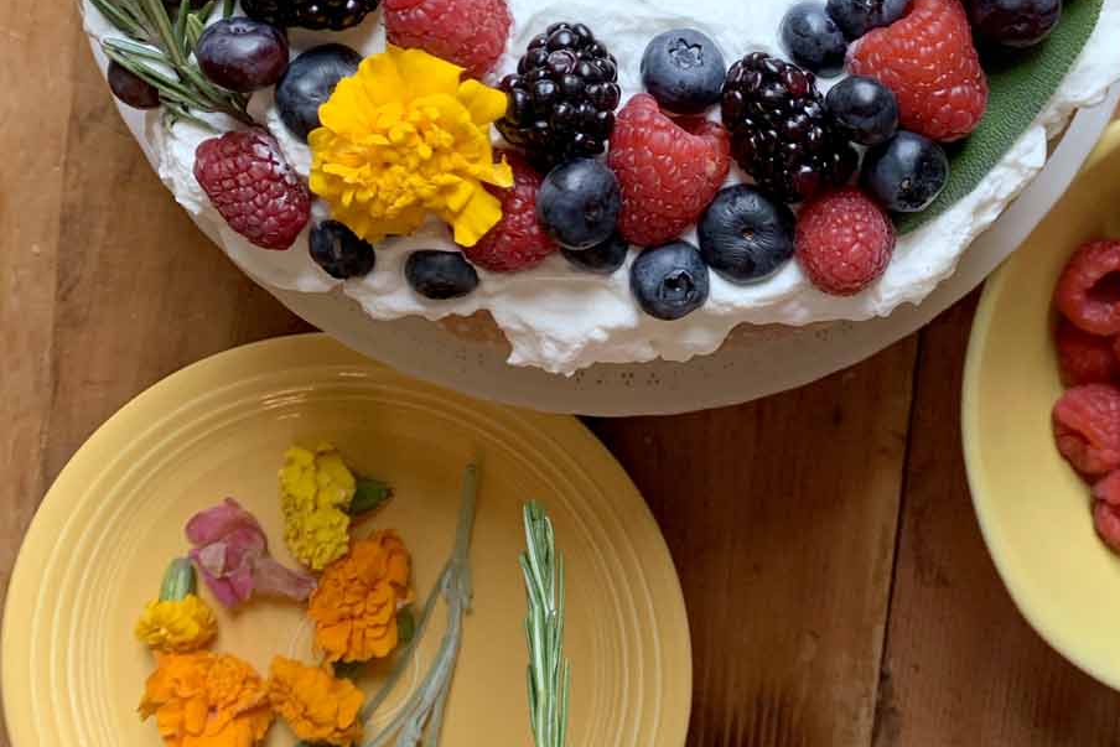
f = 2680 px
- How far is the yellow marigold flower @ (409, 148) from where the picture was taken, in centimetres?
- 52.6 centimetres
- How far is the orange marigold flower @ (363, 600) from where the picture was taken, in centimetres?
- 66.0 centimetres
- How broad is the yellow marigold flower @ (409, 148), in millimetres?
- 40 millimetres
